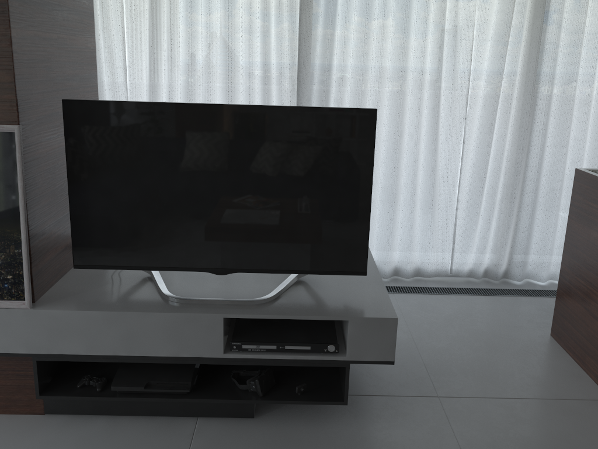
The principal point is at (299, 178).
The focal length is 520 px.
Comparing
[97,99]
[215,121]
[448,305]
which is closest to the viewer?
[215,121]

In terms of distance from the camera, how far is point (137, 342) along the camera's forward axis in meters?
2.01

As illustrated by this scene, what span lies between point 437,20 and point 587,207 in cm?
142

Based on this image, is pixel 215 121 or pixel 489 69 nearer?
pixel 215 121

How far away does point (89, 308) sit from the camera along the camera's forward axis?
2.00 meters

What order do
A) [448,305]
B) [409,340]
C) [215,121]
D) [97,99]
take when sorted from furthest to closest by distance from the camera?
[448,305]
[409,340]
[97,99]
[215,121]

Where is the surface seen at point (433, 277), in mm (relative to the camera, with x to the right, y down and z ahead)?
(949, 704, 3654)

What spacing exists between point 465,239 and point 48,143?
267cm

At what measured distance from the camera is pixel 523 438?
2095 millimetres

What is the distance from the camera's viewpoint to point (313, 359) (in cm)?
203

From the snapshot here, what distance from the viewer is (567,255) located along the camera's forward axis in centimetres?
276

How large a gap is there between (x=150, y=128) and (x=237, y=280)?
77 cm

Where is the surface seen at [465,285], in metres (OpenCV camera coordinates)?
(1.14, 0.74, 3.54)

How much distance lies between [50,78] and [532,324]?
2.85 m

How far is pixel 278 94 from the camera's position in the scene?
3357mm

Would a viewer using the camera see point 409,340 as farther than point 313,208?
Yes

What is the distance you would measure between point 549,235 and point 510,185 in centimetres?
45

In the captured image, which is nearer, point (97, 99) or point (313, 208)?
point (313, 208)

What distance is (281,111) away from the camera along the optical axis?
79.7 inches

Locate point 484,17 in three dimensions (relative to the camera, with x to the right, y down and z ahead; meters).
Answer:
(1.16, -1.01, 3.22)

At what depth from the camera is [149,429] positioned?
2073mm

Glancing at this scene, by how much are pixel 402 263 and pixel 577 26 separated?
189cm

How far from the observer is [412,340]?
281cm
